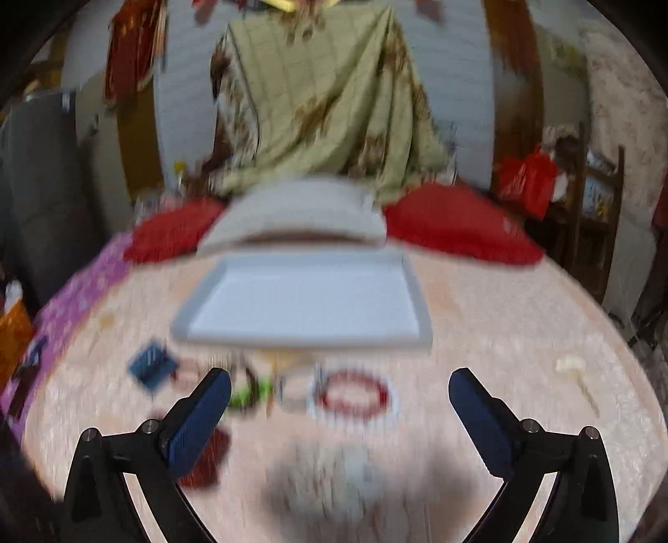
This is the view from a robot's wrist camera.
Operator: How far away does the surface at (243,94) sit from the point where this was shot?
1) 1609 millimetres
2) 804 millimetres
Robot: 2
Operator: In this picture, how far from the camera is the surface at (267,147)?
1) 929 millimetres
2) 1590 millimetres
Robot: 1
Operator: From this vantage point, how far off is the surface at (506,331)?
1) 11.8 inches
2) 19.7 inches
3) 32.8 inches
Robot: 1
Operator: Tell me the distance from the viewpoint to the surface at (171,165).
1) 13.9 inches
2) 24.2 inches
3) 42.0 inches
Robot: 3
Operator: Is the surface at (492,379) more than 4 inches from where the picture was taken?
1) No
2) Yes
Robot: 2
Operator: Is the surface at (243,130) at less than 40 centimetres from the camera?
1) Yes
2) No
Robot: 2
